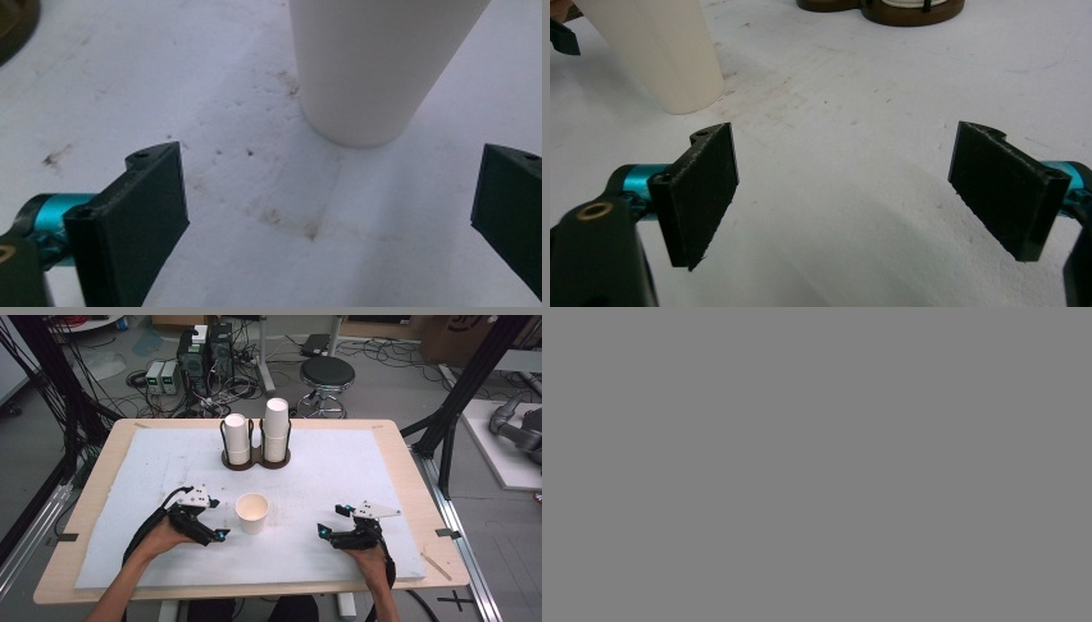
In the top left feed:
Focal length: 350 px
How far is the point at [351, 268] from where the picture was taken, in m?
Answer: 0.13 metres
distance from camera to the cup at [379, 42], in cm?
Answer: 10 centimetres
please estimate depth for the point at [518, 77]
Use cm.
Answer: 18 centimetres
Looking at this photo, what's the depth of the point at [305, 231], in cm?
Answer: 14 centimetres
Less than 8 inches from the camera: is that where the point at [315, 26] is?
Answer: yes
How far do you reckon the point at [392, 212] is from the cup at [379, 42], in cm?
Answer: 7 centimetres
